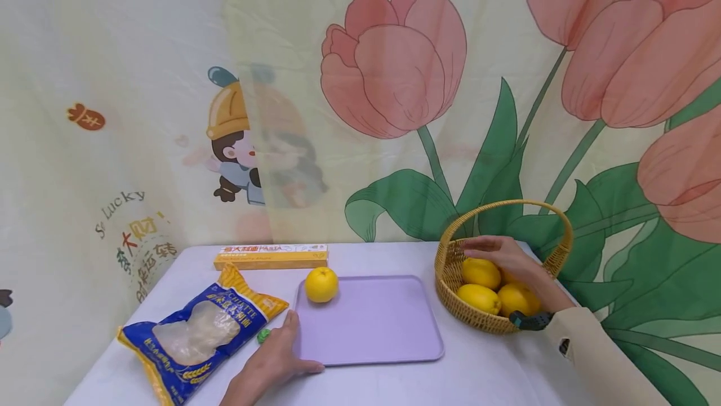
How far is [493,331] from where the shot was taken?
541 mm

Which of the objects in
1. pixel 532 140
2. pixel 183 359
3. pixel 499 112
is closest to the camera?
pixel 183 359

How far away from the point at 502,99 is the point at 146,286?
3.293 feet

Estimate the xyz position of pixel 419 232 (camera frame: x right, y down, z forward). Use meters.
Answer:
(0.175, 0.098, 0.805)

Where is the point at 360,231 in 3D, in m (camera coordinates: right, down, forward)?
(-0.004, 0.090, 0.769)

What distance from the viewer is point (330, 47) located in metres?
0.49

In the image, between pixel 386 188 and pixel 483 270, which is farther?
pixel 386 188

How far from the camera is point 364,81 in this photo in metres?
0.53

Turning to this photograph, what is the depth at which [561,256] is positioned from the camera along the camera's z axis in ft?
1.81

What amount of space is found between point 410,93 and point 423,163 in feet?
0.60

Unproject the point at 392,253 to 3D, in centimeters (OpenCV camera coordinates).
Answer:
(8.6, 15.6, 74.8)

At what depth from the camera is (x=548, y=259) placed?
1.919 ft

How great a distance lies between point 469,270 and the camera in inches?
23.54

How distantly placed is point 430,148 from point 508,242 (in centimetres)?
28.8

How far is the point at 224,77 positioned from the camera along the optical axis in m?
0.53

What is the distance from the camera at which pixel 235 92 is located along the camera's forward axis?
21.43 inches

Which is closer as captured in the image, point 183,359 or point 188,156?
point 183,359

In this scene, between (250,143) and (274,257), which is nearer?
(250,143)

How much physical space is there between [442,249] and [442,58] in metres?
0.42

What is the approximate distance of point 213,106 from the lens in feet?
1.81

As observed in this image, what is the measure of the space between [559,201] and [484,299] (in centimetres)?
38.7

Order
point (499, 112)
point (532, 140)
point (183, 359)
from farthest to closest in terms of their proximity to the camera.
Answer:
point (532, 140) → point (499, 112) → point (183, 359)

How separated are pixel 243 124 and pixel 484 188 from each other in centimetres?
61.1
